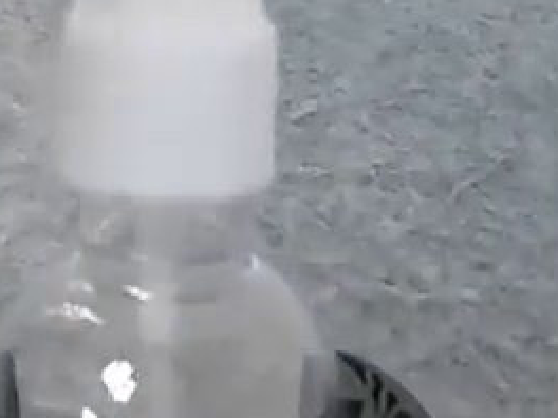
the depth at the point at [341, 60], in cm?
The depth is 36.8 cm.
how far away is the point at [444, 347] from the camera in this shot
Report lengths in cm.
Roughly 29.0 cm from the viewpoint.
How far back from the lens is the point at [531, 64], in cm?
It's about 38.6 cm away.
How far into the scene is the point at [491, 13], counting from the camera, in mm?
405 mm.
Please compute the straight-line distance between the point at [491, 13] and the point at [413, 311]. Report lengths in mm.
My estimate is 164 mm.
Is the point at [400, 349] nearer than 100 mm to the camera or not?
nope
